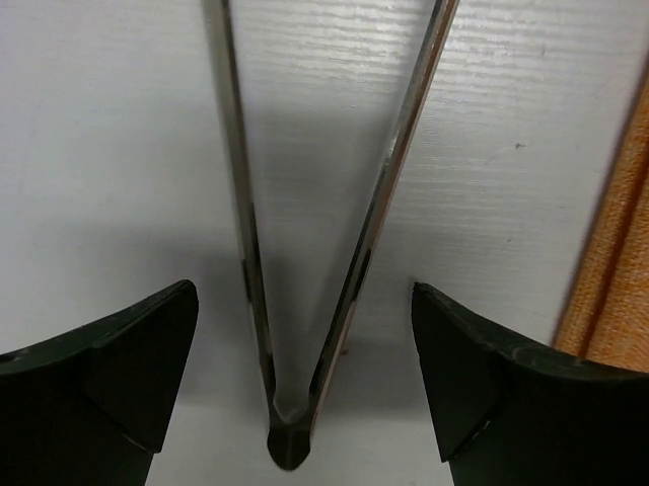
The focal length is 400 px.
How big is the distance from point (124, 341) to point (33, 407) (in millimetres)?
30

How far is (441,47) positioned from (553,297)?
9.8 centimetres

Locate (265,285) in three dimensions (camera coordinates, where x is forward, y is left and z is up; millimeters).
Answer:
(155, 20, -15)

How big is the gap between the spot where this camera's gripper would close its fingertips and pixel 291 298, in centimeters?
0.9

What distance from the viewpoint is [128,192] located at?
0.147m

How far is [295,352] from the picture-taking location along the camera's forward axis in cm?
16.5

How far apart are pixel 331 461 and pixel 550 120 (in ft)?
0.543

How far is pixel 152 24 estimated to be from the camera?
0.127 meters

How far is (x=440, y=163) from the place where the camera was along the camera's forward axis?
0.444ft

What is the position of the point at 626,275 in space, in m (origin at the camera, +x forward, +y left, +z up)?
(0.134, -0.105, -0.010)

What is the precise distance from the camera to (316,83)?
130 mm

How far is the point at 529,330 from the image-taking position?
0.500ft

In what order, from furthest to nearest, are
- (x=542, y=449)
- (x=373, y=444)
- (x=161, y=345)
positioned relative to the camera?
1. (x=373, y=444)
2. (x=161, y=345)
3. (x=542, y=449)

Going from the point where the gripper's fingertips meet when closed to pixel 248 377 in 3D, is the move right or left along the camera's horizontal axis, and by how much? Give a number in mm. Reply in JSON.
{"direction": "left", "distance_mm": 24}

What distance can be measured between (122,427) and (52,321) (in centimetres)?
10.0

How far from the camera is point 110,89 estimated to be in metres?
0.135

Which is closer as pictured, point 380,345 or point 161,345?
point 161,345

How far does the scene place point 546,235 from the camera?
0.460 feet

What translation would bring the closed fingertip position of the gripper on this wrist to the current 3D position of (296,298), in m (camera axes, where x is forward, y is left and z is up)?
(0.007, 0.003, -0.003)

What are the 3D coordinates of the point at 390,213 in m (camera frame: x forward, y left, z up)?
(0.142, -0.026, 0.012)

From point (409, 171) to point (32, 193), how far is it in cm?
14.0

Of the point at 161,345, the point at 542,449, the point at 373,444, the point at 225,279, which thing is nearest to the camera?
the point at 542,449

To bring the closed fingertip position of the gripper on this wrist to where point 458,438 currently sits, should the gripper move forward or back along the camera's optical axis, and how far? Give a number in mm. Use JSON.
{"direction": "back", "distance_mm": 49}

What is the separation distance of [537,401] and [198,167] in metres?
0.123

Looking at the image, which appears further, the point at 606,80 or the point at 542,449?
the point at 606,80

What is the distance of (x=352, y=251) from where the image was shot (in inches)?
5.83

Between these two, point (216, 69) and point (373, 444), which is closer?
point (216, 69)
